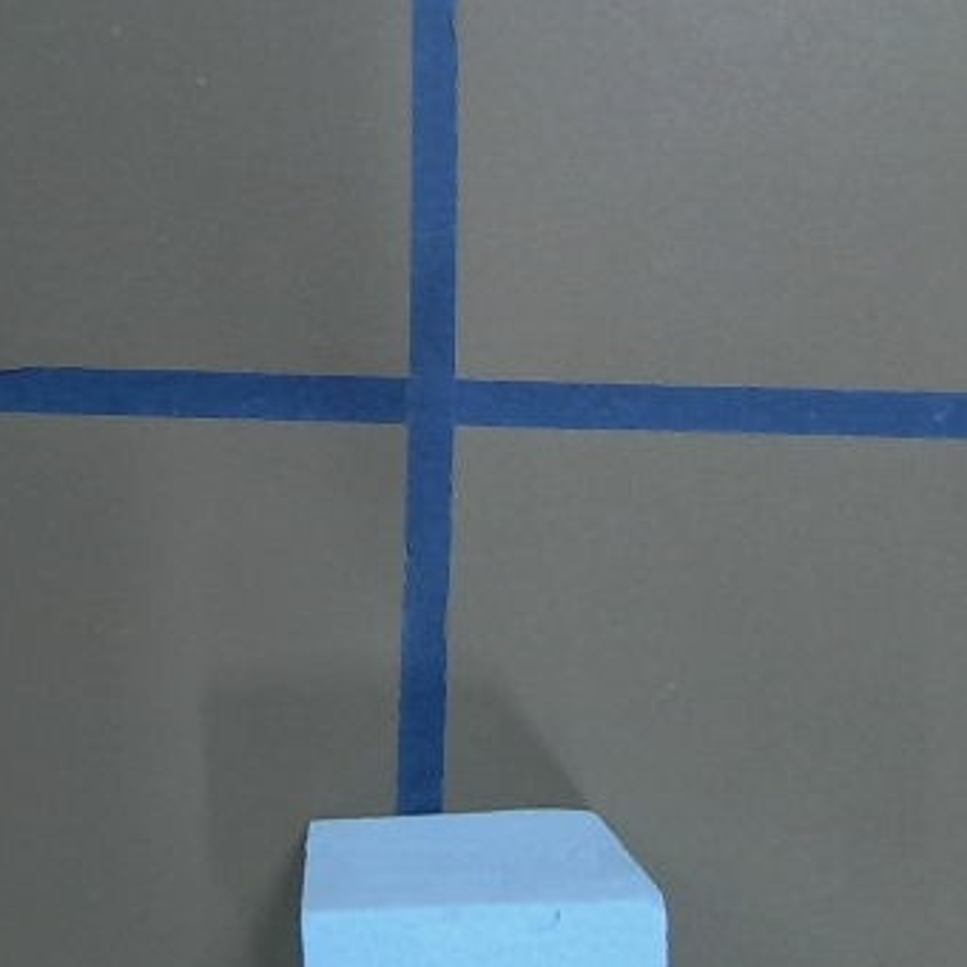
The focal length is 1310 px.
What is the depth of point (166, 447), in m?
0.279
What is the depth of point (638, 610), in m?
0.278
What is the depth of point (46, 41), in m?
0.283
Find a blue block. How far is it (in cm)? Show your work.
Position in the image: (482, 948)
Opposite edges: (305, 961), (664, 961)
Size in pixels = 664 - 305 = 359 px
True size ≈ 5.7 cm
Depth = focal length * true size / size in pixels = 1310 * 5.7 / 359 = 20.8 cm
